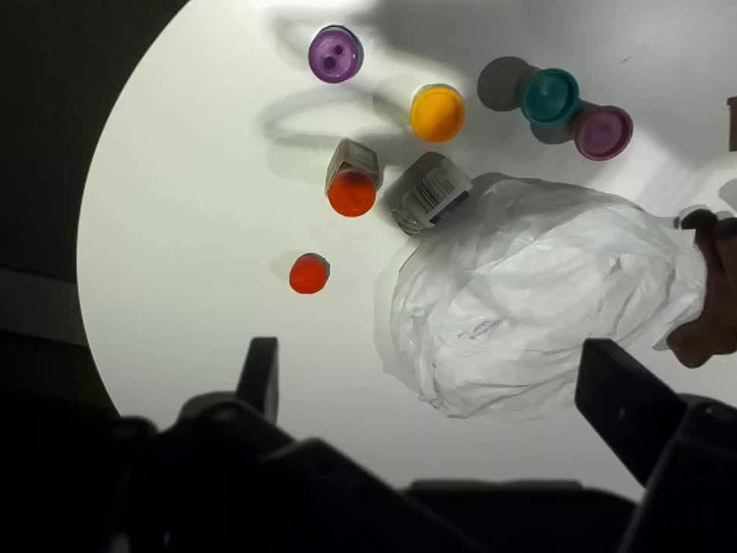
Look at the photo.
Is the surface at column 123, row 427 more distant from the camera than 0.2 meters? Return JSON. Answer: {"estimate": false}
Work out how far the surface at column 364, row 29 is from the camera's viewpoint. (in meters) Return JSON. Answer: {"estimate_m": 0.550}
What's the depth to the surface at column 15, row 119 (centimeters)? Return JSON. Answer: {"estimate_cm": 128.9}
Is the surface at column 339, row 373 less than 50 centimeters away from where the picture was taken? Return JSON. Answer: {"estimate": false}
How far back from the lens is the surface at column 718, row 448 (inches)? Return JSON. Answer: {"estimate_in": 4.0}
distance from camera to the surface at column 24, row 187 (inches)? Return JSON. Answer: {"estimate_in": 53.8}
